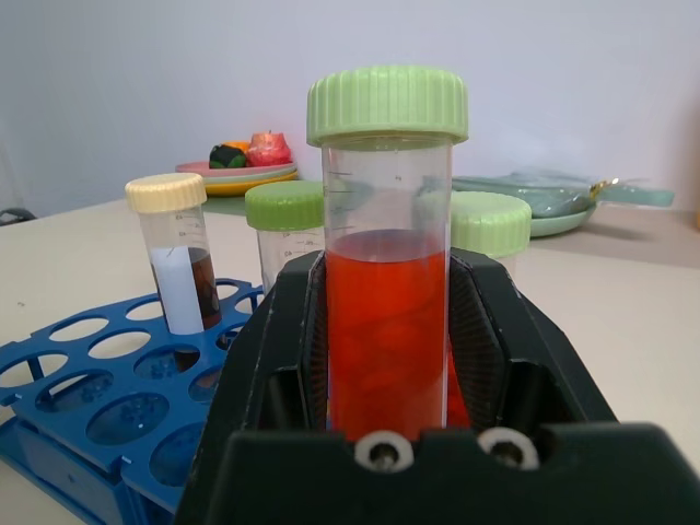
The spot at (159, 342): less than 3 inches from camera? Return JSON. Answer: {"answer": false}
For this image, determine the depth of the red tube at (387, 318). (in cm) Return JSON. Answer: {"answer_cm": 8.8}
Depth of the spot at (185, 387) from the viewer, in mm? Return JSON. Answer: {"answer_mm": 167}
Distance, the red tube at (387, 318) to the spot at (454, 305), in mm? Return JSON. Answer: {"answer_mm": 18}
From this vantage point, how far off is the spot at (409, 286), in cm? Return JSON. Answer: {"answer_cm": 8.6}
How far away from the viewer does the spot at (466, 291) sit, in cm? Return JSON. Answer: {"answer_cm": 8.7}
